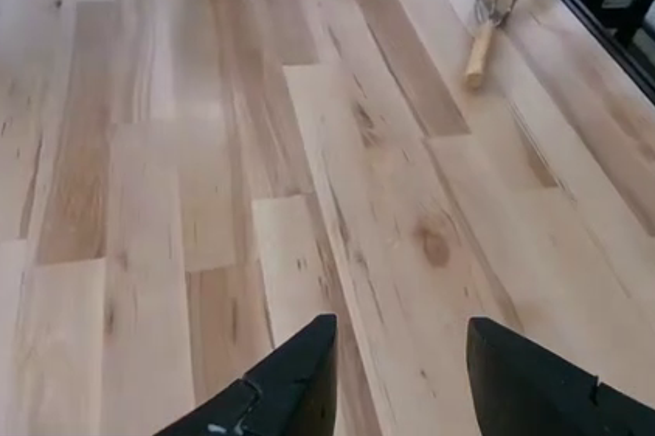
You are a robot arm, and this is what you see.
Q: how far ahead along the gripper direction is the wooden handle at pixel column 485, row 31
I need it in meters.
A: 0.416
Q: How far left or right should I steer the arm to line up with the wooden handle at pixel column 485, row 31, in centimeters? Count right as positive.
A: 9.9
